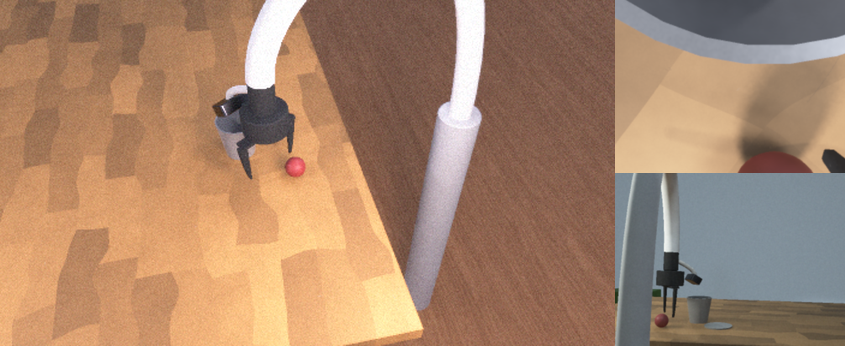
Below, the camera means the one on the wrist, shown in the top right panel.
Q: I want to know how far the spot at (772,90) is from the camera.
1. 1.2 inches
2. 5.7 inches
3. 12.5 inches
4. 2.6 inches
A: 2.
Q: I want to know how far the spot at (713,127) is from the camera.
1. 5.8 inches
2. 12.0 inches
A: 1.
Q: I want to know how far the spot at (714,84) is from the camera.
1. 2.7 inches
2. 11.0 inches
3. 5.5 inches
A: 3.
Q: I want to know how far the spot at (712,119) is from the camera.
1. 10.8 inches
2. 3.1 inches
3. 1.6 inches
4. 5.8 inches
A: 4.
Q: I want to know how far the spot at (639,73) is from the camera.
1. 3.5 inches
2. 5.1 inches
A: 2.
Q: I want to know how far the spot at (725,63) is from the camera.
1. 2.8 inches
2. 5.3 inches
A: 2.
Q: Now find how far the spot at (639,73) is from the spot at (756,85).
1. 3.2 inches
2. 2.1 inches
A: 2.
